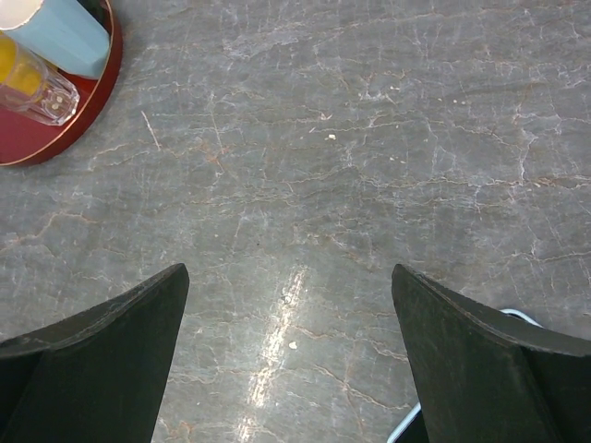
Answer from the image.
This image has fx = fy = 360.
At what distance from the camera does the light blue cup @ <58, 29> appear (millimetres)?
It's about 404 millimetres away.
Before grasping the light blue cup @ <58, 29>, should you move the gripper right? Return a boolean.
False
